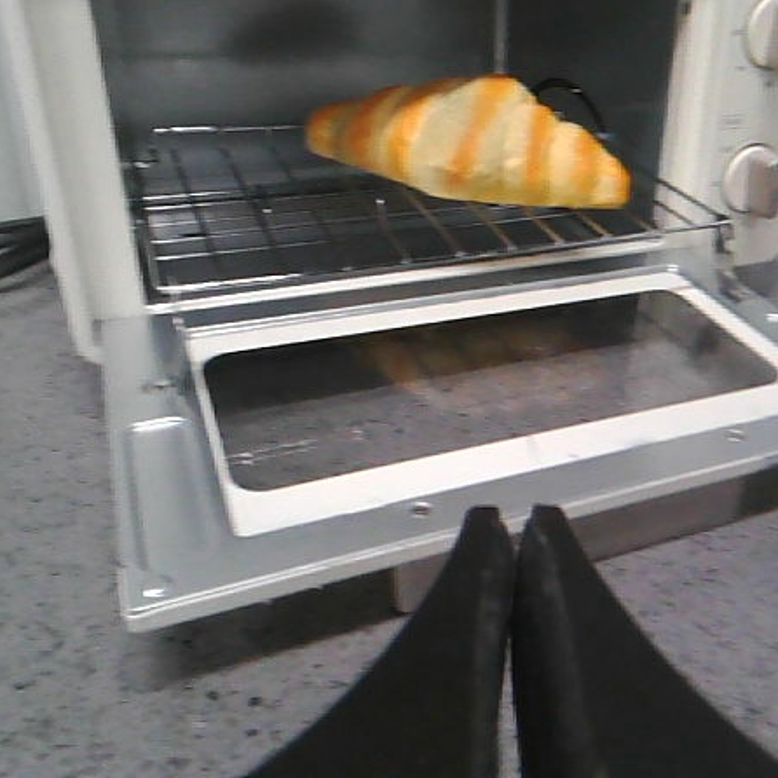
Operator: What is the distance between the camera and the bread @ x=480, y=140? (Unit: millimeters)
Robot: 378 millimetres
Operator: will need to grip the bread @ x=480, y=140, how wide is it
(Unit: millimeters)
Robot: 54 millimetres
